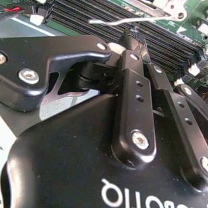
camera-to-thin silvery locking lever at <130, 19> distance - 18 centimeters
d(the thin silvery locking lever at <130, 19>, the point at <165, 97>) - 11 centimeters
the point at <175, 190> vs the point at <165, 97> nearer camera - The point at <175, 190>
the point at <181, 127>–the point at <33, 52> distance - 6 centimeters
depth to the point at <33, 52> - 8 centimeters
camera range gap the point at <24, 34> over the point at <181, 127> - 11 centimeters
